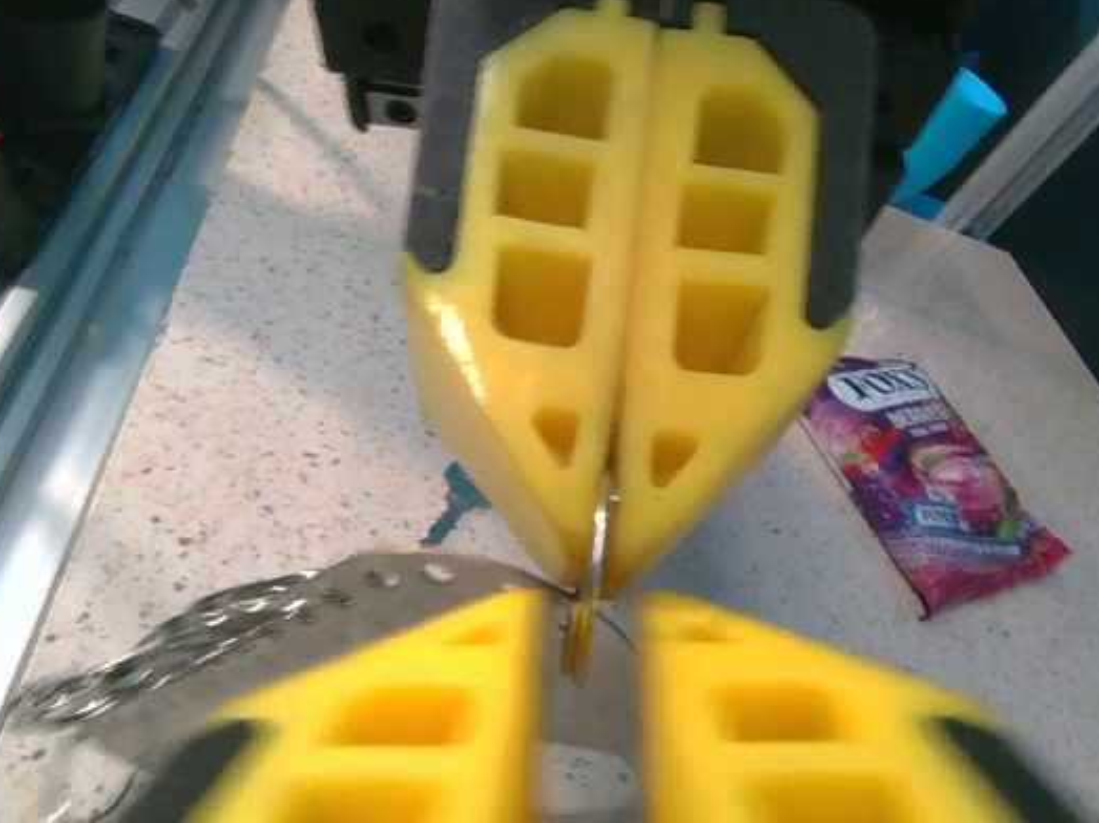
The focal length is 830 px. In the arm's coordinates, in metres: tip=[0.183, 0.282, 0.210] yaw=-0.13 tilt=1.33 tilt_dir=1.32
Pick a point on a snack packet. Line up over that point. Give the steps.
Snack packet: at (927, 488)
Where the gripper would land: (591, 632)
Offset right in the picture ≈ 0.282 m
Offset up in the picture ≈ 0.224 m
Picture right, in the arm's axes = (cos(yaw), sin(yaw)) = (cos(-0.13), sin(-0.13)) = (0.992, -0.130)
Picture up, in the arm's axes = (-sin(yaw), cos(yaw)) = (0.130, 0.992)
Move = offset right × picture right + offset up × picture up = 0.282 × (0.992, -0.130) + 0.224 × (0.130, 0.992) = (0.309, 0.186) m
New position = tip + move = (0.183, 0.282) + (0.309, 0.186) = (0.492, 0.468) m
Length of the move = √(0.309² + 0.186²) = 0.361 m
Already lined up (within 0.02 m)? 0.361 ≥ 0.02, so no
